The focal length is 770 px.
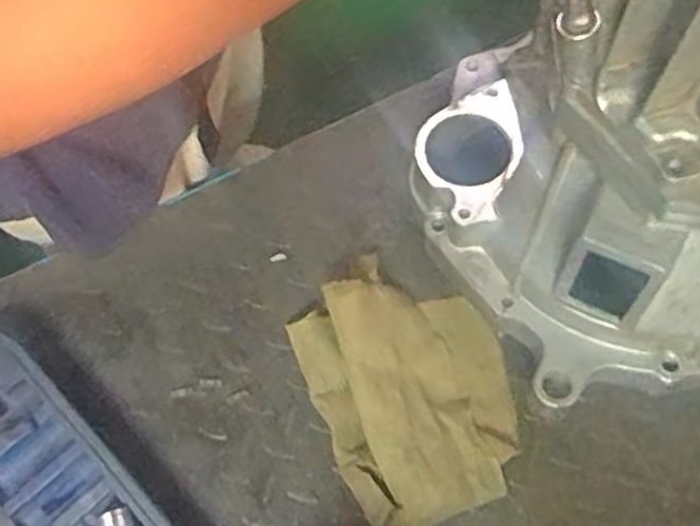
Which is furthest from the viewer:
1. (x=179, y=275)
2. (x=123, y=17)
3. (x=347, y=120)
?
(x=347, y=120)

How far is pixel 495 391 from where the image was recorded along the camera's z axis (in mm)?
620

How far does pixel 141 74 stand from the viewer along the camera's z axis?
10.98 inches

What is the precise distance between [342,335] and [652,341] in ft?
0.72

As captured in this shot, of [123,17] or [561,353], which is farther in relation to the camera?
[561,353]

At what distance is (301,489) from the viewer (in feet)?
1.95

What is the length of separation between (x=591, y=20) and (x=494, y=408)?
32.4 cm

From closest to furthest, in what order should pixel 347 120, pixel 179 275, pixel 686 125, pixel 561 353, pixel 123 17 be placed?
pixel 123 17 → pixel 686 125 → pixel 561 353 → pixel 179 275 → pixel 347 120

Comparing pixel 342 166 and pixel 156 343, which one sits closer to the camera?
pixel 156 343

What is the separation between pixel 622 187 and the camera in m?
0.46

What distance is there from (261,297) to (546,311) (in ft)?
0.75

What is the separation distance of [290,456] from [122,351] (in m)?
0.16

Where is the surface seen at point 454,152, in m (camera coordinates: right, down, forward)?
(0.079, -0.084, 0.592)

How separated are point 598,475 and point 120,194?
42.2 centimetres

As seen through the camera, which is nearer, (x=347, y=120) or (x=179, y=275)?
(x=179, y=275)

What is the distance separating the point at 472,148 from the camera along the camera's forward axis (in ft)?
1.94

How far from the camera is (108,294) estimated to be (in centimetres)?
62.1

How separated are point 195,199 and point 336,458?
0.25m

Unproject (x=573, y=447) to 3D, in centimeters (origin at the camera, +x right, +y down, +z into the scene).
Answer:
(17.7, 14.6, 61.5)

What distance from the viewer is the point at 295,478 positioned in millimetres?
595

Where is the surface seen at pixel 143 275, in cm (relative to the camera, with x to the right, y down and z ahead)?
(-17.0, 1.0, 62.7)

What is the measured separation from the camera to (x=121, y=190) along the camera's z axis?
0.52 metres

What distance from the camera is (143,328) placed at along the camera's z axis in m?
0.62
